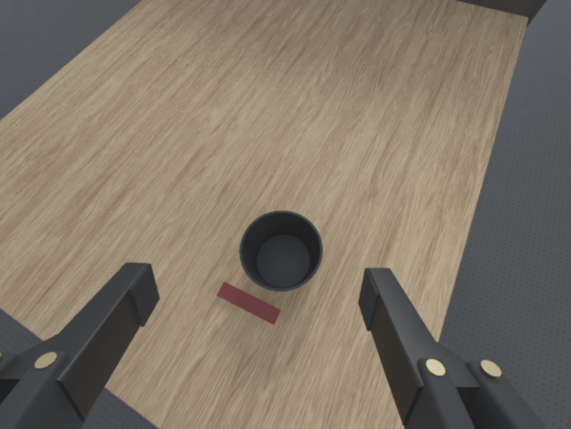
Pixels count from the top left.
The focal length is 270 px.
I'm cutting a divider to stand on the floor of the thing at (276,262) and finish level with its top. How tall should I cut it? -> ~6.8 cm
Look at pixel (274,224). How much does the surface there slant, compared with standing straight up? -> ~10 degrees
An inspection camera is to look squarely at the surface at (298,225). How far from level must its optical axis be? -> ~10 degrees
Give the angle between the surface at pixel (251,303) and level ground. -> ~0 degrees
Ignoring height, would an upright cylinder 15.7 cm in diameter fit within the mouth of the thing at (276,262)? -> No
